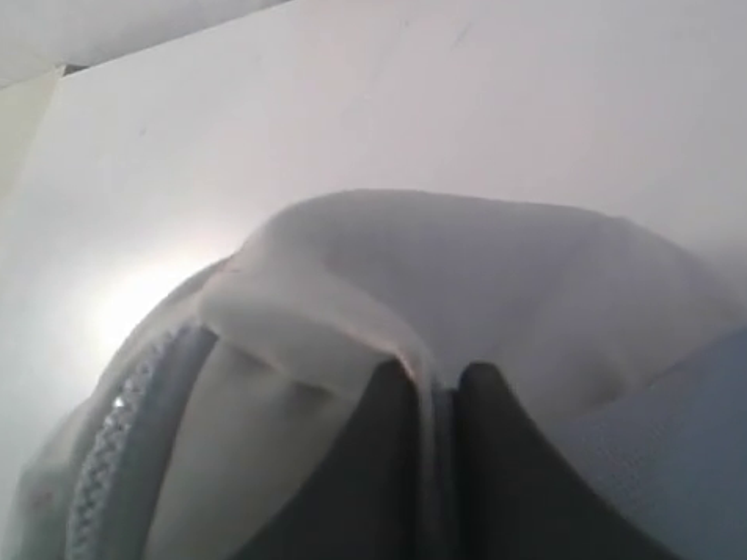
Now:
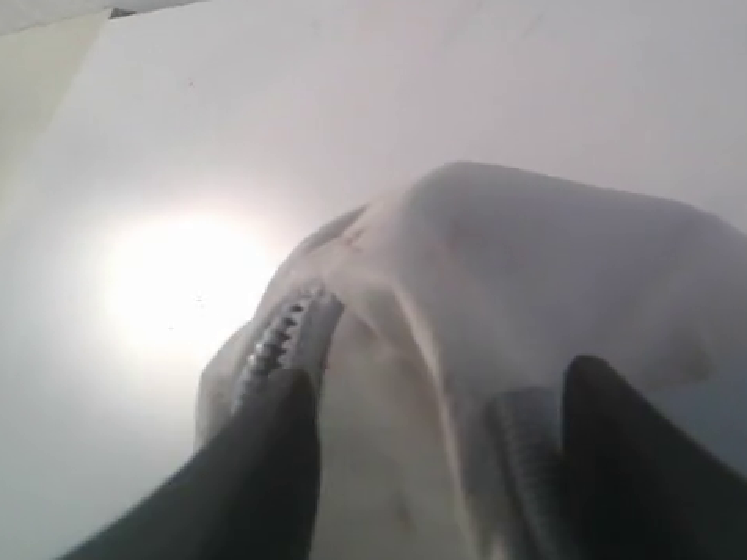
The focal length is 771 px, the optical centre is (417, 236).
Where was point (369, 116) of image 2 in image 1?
[313, 147]
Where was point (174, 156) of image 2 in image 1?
[134, 206]
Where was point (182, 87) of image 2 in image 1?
[137, 136]
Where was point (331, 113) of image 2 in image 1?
[278, 148]
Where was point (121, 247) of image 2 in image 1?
[90, 304]
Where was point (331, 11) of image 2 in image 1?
[271, 45]
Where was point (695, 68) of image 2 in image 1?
[614, 65]
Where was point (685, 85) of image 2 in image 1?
[605, 83]
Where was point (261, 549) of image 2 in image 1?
on the gripper
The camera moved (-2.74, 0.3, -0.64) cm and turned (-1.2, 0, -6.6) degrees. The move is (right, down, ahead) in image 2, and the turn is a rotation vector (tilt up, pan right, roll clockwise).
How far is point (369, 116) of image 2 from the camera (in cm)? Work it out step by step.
In image 1: (313, 147)
Lens distortion: small
With the camera's turn undone = (313, 147) rotated by (1.2, 0, 6.6) degrees = (325, 119)
Shift in x = 325 - 369 = -44 px
Pixels from centre = 325 - 417 = -92 px
Depth = (focal length * move right - pixels from centre * move ahead) / shift = (771 * (-2.74) - (-92) * (-0.64)) / (-44) = (-2112.54 - 58.88) / (-44) = -2171.42 / (-44) = 49.4 cm
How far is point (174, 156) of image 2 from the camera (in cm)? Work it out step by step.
In image 1: (134, 206)
Lens distortion: small
With the camera's turn undone = (134, 206) rotated by (1.2, 0, 6.6) degrees = (140, 157)
Shift in x = 140 - 174 = -34 px
Pixels from centre = 140 - 417 = -277 px
Depth = (focal length * move right - pixels from centre * move ahead) / shift = (771 * (-2.74) - (-277) * (-0.64)) / (-34) = (-2112.54 - 177.28) / (-34) = -2289.82 / (-34) = 67.3 cm
